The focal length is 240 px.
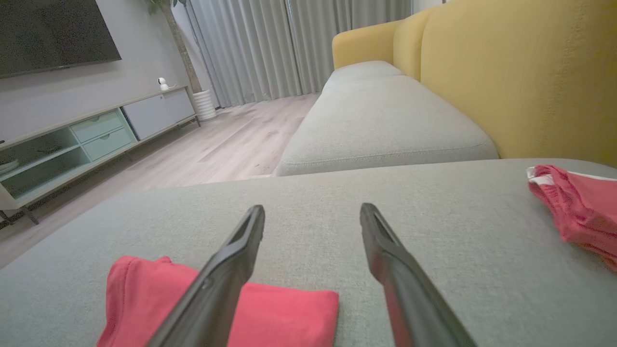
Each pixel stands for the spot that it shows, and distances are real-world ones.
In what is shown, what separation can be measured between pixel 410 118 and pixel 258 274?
603 millimetres

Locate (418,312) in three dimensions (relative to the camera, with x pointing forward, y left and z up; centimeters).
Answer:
(6.0, -2.8, -3.1)

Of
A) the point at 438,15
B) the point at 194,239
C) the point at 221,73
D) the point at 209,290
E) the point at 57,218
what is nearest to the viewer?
the point at 209,290

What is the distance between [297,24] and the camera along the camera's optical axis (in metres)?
3.165

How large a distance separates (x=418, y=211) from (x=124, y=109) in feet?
8.360

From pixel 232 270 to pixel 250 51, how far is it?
4.062m

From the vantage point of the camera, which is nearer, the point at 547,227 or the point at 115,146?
the point at 547,227

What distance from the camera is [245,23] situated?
128.25 inches

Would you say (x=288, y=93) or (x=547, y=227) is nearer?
(x=547, y=227)

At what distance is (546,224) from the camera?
0.244 metres

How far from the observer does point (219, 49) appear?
11.476 feet

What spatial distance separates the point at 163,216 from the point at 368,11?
3.622 meters

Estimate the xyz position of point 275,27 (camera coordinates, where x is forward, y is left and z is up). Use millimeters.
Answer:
(3231, 461, 2279)

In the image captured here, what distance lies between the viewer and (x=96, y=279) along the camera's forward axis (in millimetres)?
303

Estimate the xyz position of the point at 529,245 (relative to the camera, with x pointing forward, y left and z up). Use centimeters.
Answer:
(22.7, -21.9, -5.3)

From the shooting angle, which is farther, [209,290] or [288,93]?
[288,93]

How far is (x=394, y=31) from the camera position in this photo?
2.247m

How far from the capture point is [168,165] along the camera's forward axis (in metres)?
1.896

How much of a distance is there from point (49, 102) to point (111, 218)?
221.6cm

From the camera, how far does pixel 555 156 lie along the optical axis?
0.448 m

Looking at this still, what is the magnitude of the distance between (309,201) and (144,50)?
3323 mm

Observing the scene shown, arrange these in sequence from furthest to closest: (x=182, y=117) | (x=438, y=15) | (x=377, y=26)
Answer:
(x=182, y=117) > (x=377, y=26) > (x=438, y=15)

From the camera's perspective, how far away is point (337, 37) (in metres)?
2.494
